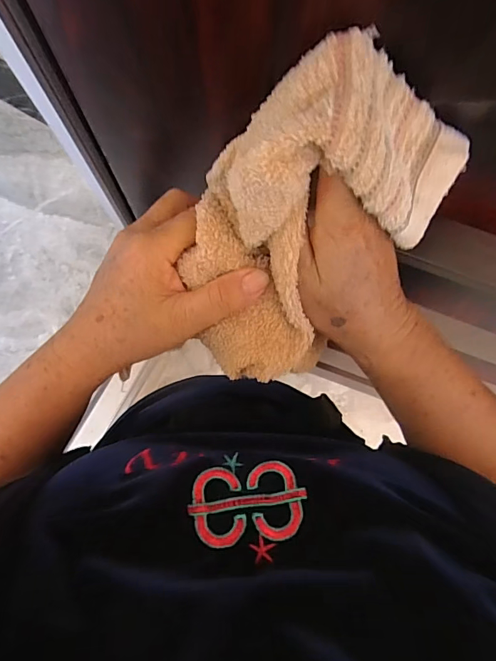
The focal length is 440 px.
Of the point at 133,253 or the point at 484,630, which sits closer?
the point at 484,630

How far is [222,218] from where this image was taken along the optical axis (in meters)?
0.259

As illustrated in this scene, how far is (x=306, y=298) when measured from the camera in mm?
258

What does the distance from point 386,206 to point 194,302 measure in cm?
11.8

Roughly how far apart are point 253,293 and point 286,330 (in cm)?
3.4

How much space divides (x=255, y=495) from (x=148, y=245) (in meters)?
0.151

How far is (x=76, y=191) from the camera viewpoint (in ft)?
4.059

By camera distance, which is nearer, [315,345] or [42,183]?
[315,345]

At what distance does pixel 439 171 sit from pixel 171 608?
0.792 ft

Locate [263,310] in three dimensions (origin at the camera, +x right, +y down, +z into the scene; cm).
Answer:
(1.0, -1.2, 27.1)

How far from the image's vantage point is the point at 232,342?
271 mm

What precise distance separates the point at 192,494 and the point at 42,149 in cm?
137.3

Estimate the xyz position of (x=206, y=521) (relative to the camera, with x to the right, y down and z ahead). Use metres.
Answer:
(-0.019, 0.089, 0.204)

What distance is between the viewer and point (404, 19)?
462mm

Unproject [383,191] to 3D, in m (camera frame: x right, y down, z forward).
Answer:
(0.067, -0.069, 0.215)

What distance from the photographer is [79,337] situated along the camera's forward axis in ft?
0.865

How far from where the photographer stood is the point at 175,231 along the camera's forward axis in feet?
0.862

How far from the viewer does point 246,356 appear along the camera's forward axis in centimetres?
26.4

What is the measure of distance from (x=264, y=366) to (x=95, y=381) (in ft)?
0.350

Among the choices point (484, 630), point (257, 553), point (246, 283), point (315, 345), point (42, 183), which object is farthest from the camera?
point (42, 183)

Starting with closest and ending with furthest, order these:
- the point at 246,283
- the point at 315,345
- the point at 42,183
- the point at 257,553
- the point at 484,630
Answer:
the point at 484,630 → the point at 257,553 → the point at 246,283 → the point at 315,345 → the point at 42,183

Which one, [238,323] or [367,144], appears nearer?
[367,144]

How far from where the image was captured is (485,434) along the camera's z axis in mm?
289
